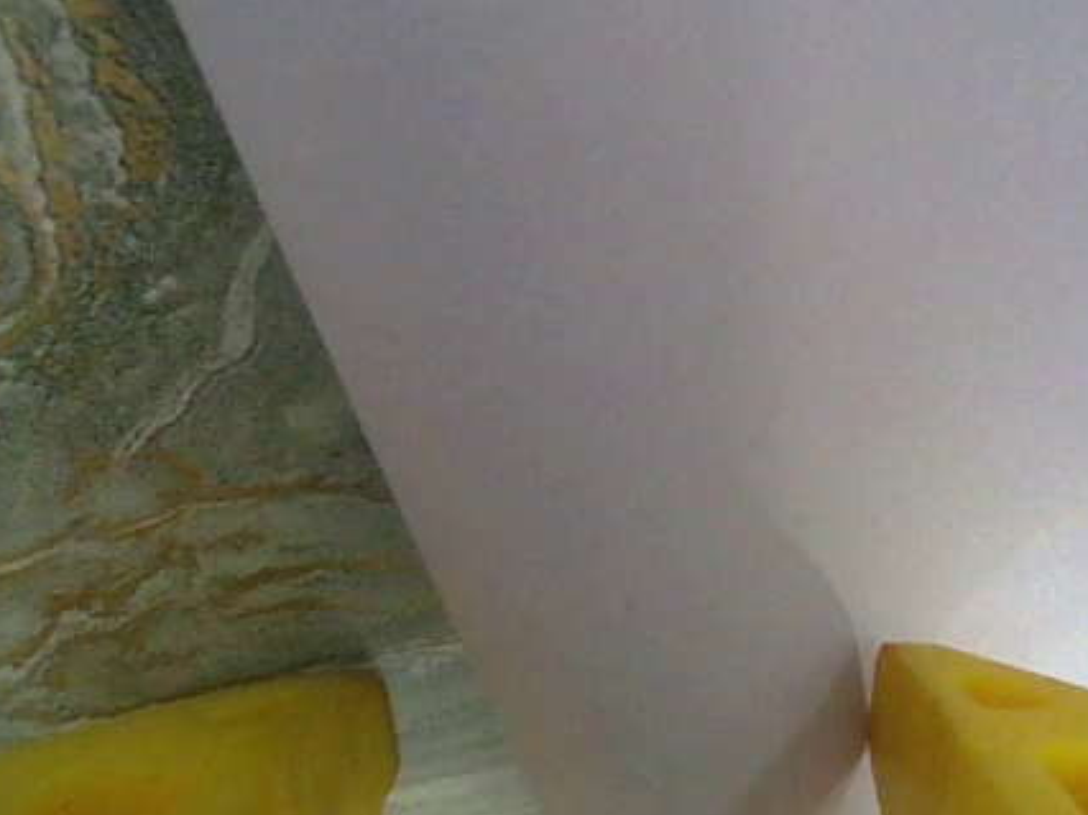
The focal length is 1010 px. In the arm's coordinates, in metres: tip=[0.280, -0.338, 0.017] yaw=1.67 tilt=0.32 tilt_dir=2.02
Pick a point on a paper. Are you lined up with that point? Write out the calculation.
Paper: pixel (757, 113)
Spot straight below the gripper: (606, 692)
Offset right in the picture ≈ 0.012 m
Offset up in the picture ≈ 0.053 m
Picture right, in the arm's axes = (cos(yaw), sin(yaw)) = (cos(1.67), sin(1.67)) = (-0.099, 0.995)
Picture up, in the arm's axes = (-sin(yaw), cos(yaw)) = (-0.995, -0.099)
Move = offset right × picture right + offset up × picture up = 0.012 × (-0.099, 0.995) + 0.053 × (-0.995, -0.099) = (-0.054, 0.007) m
New position = tip + move = (0.280, -0.338) + (-0.054, 0.007) = (0.226, -0.331) m
Distance to move = √((-0.054)² + 0.007²) = 0.054 m
Lined up (within 0.02 m)? 0.054 ≥ 0.02, so no
